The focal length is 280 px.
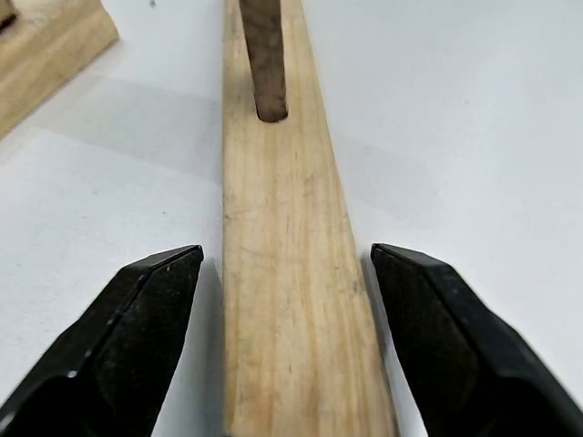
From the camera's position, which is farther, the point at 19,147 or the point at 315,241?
the point at 19,147

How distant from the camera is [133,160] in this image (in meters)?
0.117

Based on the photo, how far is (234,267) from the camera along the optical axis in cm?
8.3

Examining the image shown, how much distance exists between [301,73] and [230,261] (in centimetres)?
8.3

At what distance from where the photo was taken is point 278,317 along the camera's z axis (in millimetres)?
75

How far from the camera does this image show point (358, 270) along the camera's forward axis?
8.0cm

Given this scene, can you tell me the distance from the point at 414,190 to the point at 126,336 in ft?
0.343

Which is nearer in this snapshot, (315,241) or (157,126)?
(315,241)

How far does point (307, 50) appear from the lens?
0.120 metres

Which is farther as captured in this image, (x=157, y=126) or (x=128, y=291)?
(x=157, y=126)

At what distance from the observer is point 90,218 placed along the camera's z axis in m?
0.107

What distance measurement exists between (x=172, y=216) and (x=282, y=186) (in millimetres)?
46

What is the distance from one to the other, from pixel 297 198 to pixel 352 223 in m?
0.027

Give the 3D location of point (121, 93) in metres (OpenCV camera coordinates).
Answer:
(-0.080, -0.069, 0.133)

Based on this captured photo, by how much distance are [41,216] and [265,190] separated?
0.090 metres

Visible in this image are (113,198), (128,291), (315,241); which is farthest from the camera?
(113,198)

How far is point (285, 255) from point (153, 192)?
0.210 feet

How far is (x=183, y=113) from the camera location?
12.6 cm

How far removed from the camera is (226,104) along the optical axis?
0.108m

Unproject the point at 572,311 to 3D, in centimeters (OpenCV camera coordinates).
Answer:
(9.2, 2.4, 8.8)

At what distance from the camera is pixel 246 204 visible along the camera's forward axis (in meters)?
0.091

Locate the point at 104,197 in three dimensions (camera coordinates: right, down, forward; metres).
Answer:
(-0.073, -0.016, 0.110)

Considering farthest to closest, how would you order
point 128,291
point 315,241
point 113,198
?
1. point 113,198
2. point 315,241
3. point 128,291
